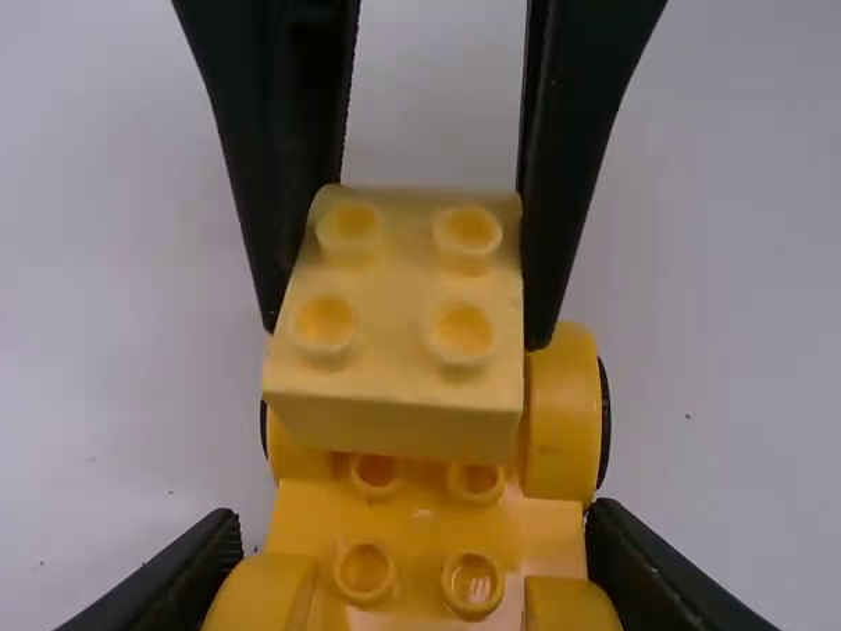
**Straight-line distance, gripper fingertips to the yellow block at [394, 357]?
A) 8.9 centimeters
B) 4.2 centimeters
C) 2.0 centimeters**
B) 4.2 centimeters

